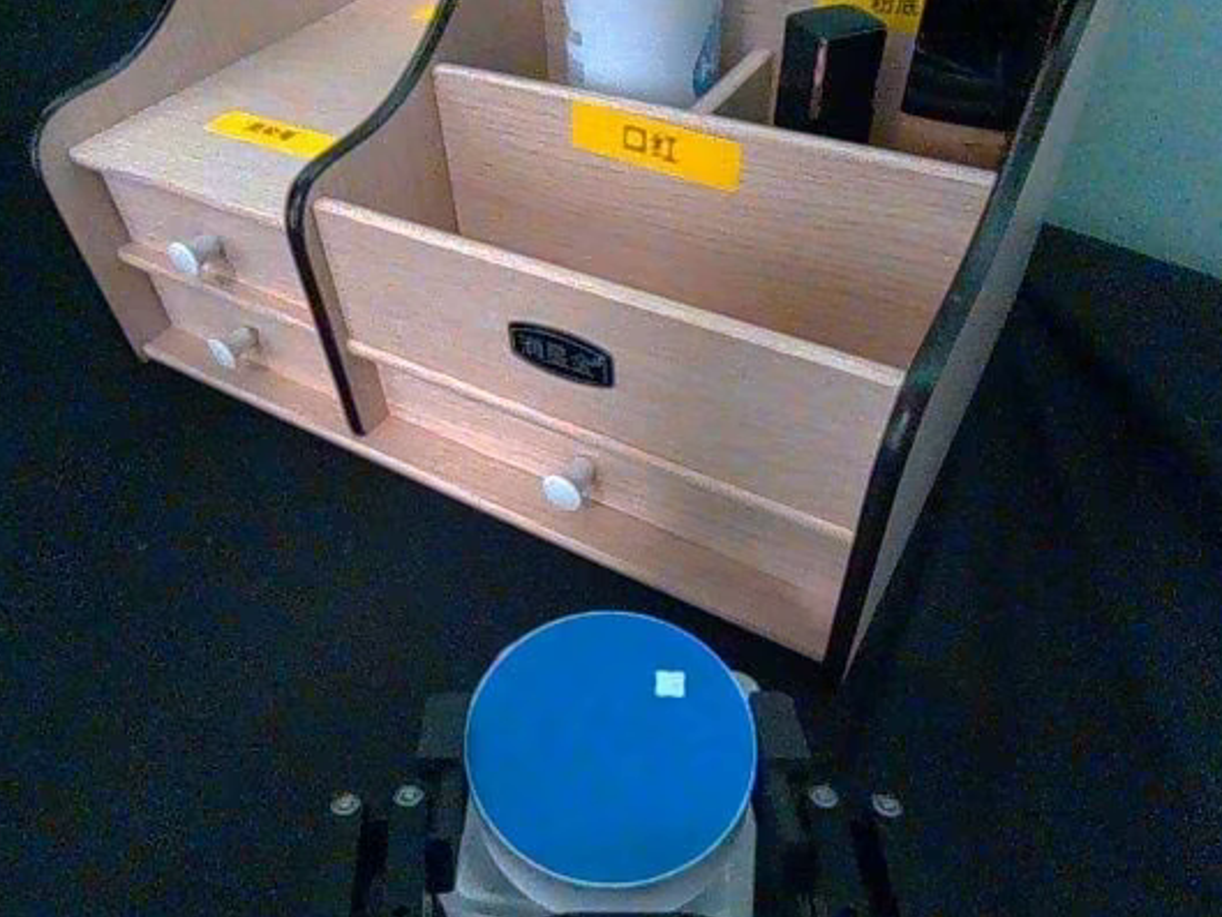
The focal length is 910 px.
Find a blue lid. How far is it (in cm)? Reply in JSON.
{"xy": [611, 740], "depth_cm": 14.1}
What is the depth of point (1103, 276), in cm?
33.1
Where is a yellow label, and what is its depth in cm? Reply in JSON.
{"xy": [677, 151], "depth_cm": 23.8}
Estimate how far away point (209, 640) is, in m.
0.256
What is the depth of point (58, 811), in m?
0.223
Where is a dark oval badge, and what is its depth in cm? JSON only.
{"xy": [564, 356], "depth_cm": 22.6}
